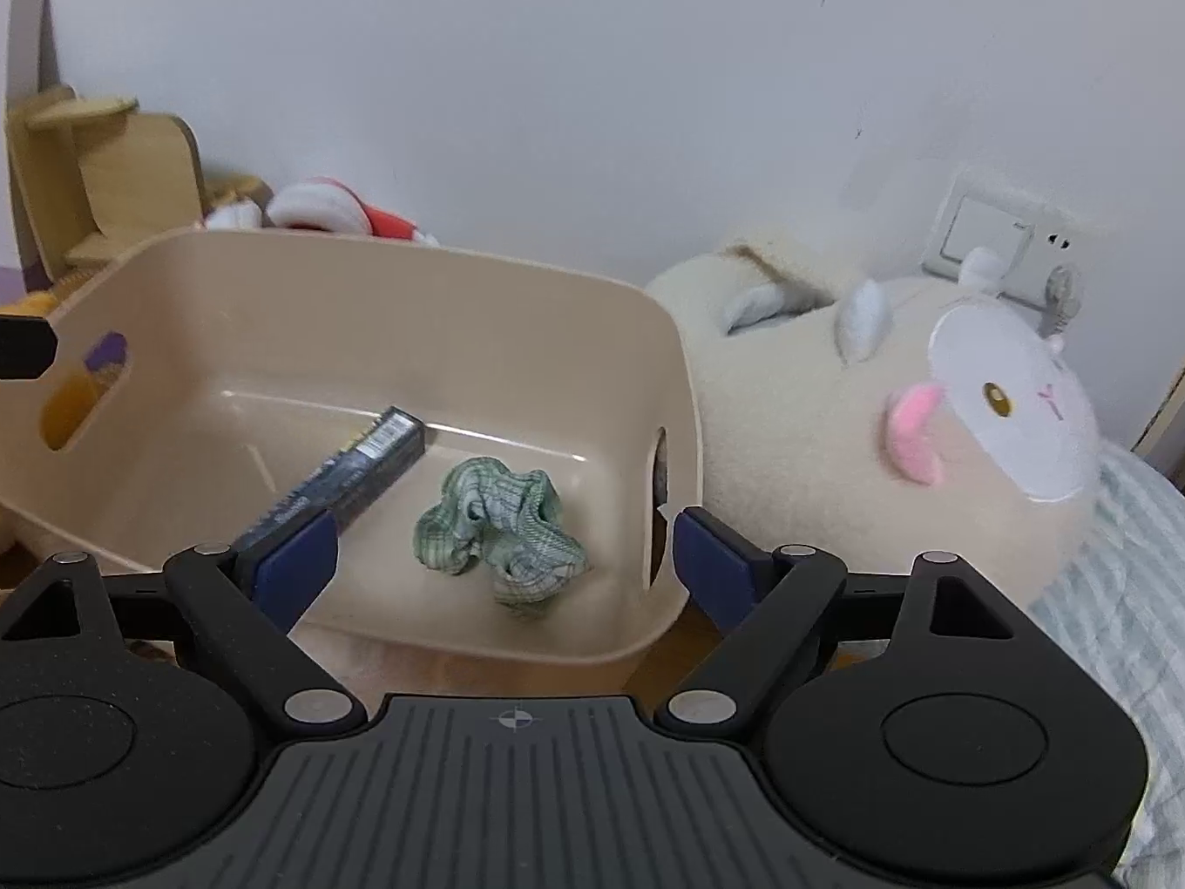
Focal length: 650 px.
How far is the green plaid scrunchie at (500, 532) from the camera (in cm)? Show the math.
True size ≈ 7.3 cm
Opposite edges: (439, 497), (587, 569)
Size in the image = √((587 − 439)² + (569 − 497)²) = 165 px
Depth = focal length × true size ÷ size in the image = 650 × 7.3 ÷ 165 = 28.8 cm
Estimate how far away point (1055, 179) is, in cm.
36.0
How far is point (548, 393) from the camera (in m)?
0.351
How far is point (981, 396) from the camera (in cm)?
24.1
